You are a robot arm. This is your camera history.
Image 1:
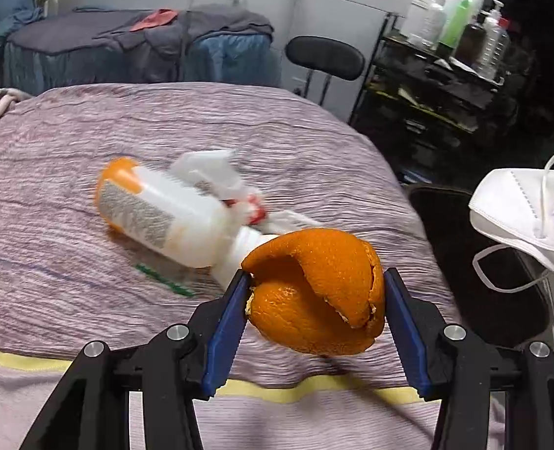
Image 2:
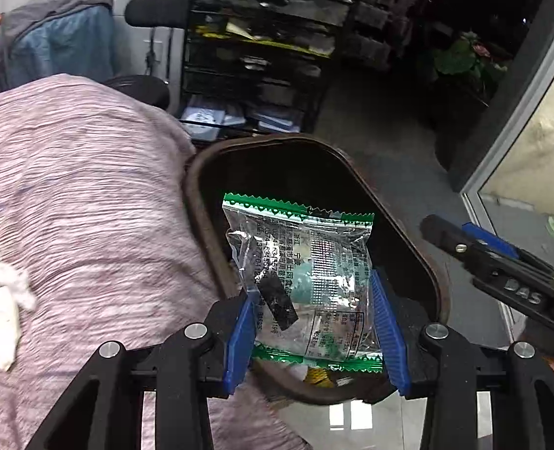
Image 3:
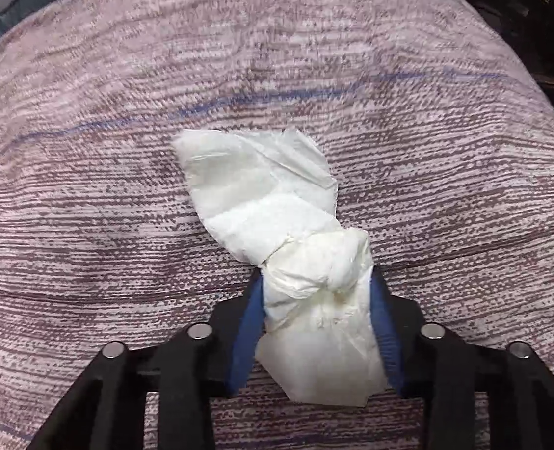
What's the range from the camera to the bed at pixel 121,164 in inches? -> 5.0 inches
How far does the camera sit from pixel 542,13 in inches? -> 12.3 inches
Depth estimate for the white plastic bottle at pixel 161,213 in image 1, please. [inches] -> 8.6 inches
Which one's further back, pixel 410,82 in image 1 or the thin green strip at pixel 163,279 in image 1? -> pixel 410,82 in image 1
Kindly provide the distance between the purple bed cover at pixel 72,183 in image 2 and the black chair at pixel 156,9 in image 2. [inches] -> 33.6 inches
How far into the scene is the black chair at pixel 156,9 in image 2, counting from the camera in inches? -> 28.3 inches
